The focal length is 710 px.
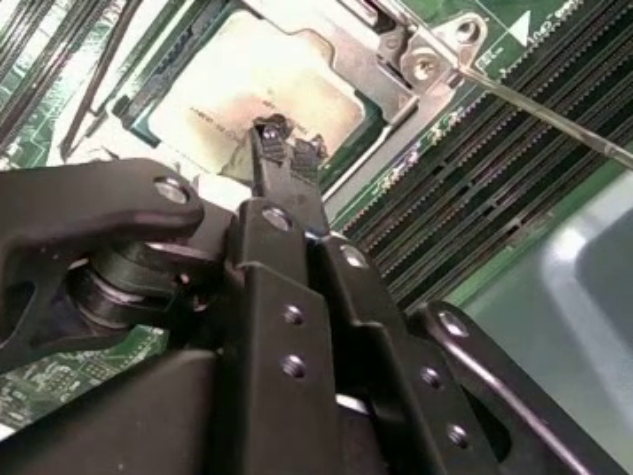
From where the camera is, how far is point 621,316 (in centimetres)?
18.5

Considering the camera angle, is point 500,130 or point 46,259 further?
point 500,130

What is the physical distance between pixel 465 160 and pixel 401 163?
0.055ft

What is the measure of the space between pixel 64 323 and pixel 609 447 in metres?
0.123

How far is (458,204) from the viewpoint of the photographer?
199 millimetres

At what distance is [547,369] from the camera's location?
189 millimetres

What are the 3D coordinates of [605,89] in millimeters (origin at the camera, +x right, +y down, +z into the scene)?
(71, -37, 184)

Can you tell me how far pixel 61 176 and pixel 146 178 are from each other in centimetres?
1.7

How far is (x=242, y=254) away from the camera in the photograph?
0.360 feet

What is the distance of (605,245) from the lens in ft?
0.659

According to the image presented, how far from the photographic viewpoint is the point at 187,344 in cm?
11.6

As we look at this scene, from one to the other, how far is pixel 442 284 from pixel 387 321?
10.3 cm

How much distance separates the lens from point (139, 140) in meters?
0.171

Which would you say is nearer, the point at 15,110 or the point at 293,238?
the point at 293,238

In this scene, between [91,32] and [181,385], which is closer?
[181,385]

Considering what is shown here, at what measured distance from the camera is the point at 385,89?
6.69 inches

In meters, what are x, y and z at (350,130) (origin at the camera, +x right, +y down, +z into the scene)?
(0.008, -0.027, 0.176)

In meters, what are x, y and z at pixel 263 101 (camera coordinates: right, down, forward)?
(-0.013, -0.033, 0.168)

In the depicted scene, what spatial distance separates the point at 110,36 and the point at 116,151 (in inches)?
1.13

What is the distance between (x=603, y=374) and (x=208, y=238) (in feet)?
0.357

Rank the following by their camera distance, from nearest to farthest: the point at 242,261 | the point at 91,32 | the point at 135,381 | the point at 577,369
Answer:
the point at 135,381, the point at 242,261, the point at 91,32, the point at 577,369

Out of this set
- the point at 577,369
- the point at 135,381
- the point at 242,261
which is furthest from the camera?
the point at 577,369

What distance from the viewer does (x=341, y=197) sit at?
193 mm
